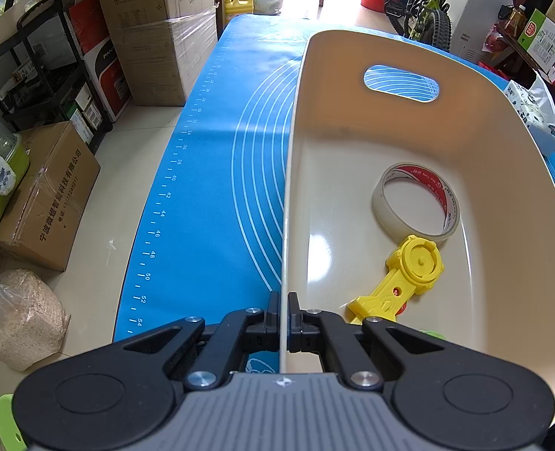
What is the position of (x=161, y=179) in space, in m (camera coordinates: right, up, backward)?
(-0.113, 0.045, -0.252)

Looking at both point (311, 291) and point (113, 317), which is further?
point (113, 317)

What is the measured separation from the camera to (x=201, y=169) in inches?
10.16

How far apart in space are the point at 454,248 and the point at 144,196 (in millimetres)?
791

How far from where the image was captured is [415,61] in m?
0.202

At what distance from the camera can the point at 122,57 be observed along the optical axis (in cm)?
72.4

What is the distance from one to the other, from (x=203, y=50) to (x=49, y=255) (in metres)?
0.905

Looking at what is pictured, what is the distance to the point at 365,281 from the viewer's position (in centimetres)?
21.4

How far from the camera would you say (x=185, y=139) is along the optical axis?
275mm

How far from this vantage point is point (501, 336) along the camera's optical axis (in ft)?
0.541

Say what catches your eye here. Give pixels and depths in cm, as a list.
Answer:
- bicycle (429, 18): 53.8 cm
- beige bin (395, 130): 27.0 cm
- blue mat (217, 174): 25.6 cm
- yellow plastic toy (420, 264): 20.3 cm

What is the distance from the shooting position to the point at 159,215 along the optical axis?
0.235 metres

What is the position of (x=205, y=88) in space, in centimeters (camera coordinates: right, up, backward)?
(-9.2, 17.3, -31.5)

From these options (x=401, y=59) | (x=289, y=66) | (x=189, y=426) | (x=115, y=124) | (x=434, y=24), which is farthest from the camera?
(x=115, y=124)

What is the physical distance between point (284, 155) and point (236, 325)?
209 mm

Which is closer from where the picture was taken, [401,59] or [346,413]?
[346,413]

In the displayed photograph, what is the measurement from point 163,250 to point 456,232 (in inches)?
10.85

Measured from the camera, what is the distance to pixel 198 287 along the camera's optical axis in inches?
8.24
